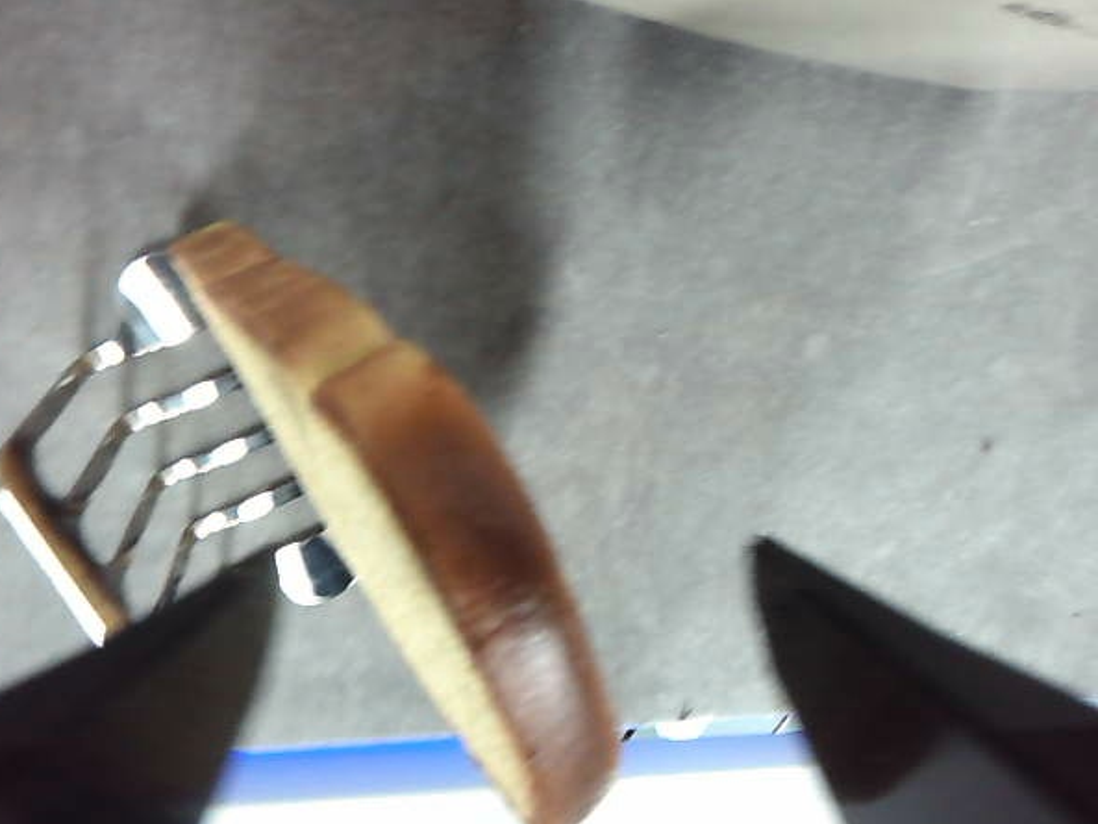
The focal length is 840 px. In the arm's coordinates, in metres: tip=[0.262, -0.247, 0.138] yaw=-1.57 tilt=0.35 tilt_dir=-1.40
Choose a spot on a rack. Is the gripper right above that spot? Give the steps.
Rack: pixel (137, 489)
Spot straight below the gripper: (518, 566)
Error right in the image ≈ -0.066 m
Error up in the image ≈ -0.031 m (measured parallel to the ground, though from here the point appears above the landing spot)
Image right, in the arm's axes = (cos(yaw), sin(yaw)) = (cos(-1.57), sin(-1.57)) = (0.001, -1.000)
Image up, in the arm's axes = (-sin(yaw), cos(yaw)) = (1.000, 0.001)
Move = error right · image right + error up · image up = -0.066 · (0.001, -1.000) + (-0.031) · (1.000, 0.001) = (-0.031, 0.066) m
Goal = tip + move = (0.262, -0.247) + (-0.031, 0.066) = (0.231, -0.181) m
Distance to move = √((-0.031)² + 0.066²) = 0.073 m
Lined up (within 0.02 m)? 0.073 ≥ 0.02, so no
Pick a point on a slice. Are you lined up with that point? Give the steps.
Slice: pixel (415, 510)
Spot straight below the gripper: (518, 566)
Error right in the image ≈ -0.020 m
Error up in the image ≈ 0.022 m
Image right, in the arm's axes = (cos(yaw), sin(yaw)) = (cos(-1.57), sin(-1.57)) = (0.001, -1.000)
Image up, in the arm's axes = (-sin(yaw), cos(yaw)) = (1.000, 0.001)
Move = error right · image right + error up · image up = -0.020 · (0.001, -1.000) + 0.022 · (1.000, 0.001) = (0.022, 0.020) m
Goal = tip + move = (0.262, -0.247) + (0.022, 0.020) = (0.284, -0.227) m
Distance to move = √(0.022² + 0.020²) = 0.030 m
Lined up (within 0.02 m)? 0.030 ≥ 0.02, so no
